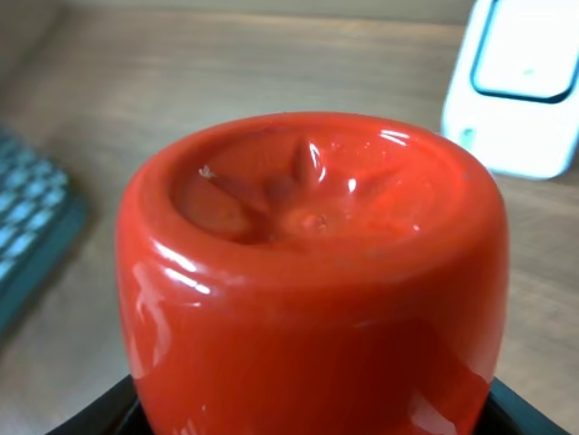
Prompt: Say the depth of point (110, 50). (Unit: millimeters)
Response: Depth: 658 millimeters.

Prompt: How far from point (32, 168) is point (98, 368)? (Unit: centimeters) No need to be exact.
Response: Somewhere around 22 centimeters.

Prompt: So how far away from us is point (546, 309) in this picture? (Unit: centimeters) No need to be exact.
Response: I'd say 27 centimeters.

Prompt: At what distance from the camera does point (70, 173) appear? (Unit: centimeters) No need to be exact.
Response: Estimated at 56 centimeters.

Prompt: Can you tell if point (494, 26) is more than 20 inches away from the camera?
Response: No

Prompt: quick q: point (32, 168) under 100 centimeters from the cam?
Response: Yes

